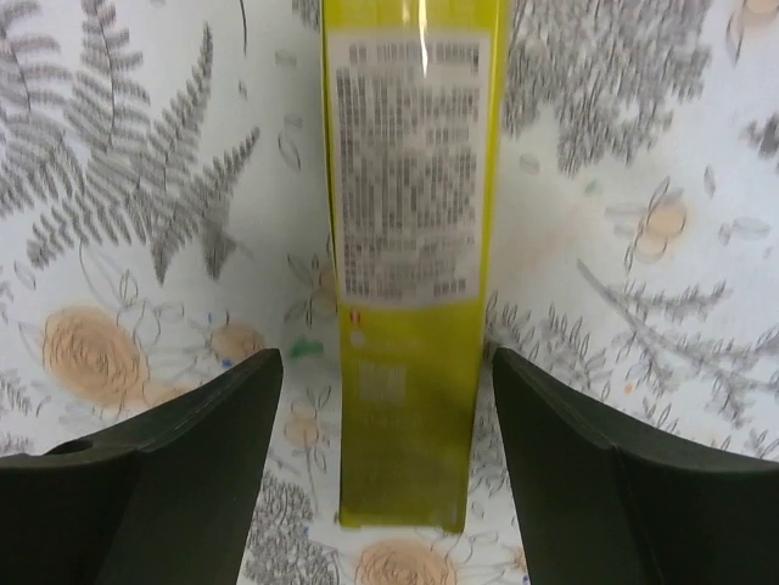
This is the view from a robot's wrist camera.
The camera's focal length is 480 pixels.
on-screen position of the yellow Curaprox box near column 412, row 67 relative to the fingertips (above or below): above
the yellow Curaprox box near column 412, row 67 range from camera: 8.6 centimeters
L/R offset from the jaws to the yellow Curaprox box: 0.5 centimeters right
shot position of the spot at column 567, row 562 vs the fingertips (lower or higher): lower
